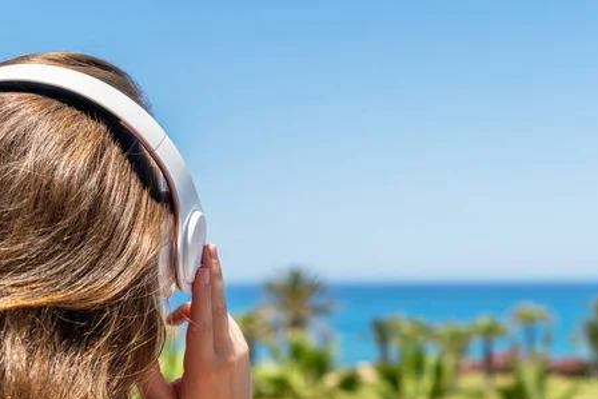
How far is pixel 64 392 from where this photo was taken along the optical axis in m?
0.72

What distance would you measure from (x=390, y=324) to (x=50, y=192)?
143 feet

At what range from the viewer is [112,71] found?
0.86 metres

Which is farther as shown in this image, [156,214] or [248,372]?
[248,372]

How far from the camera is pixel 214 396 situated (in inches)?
36.1

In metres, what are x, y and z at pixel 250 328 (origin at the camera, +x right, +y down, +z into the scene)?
(-1.96, 5.23, 34.59)

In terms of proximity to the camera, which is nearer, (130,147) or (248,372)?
(130,147)

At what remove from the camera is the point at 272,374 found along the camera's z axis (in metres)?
20.9

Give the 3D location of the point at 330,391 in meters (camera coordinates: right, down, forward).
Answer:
(0.75, 4.56, 20.24)

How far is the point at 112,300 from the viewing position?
74 centimetres

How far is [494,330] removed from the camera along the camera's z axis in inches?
1621

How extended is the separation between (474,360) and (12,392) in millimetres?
56574

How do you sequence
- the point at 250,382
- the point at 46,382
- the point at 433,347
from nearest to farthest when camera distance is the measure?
1. the point at 46,382
2. the point at 250,382
3. the point at 433,347

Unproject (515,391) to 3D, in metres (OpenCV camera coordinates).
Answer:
(4.79, 4.25, 18.66)

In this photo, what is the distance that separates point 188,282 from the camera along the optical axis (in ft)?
2.71

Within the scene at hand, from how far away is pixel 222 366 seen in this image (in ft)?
2.99

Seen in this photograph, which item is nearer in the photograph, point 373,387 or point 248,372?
point 248,372

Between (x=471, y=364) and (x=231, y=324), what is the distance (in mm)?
54293

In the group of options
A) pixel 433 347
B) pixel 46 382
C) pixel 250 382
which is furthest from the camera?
pixel 433 347

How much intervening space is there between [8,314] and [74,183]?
122 millimetres

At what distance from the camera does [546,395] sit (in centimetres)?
1879

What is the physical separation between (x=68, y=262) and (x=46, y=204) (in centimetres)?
5

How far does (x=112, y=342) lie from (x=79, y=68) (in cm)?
26
